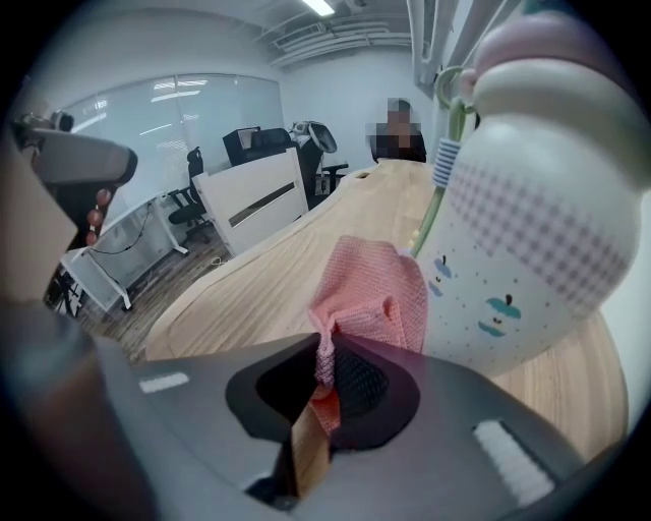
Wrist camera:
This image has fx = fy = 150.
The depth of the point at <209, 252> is 149.4 cm.
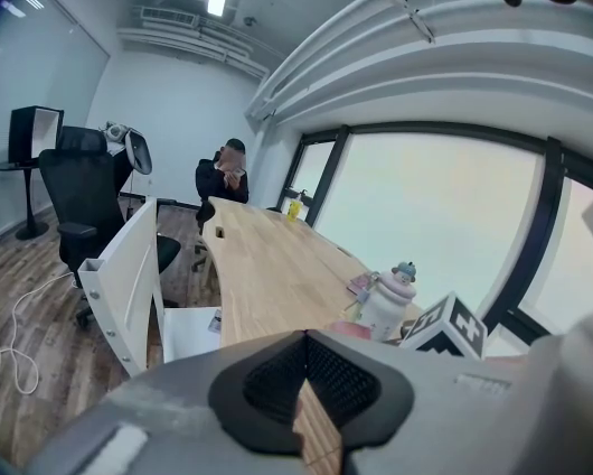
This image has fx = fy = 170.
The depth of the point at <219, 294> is 129.2 cm.
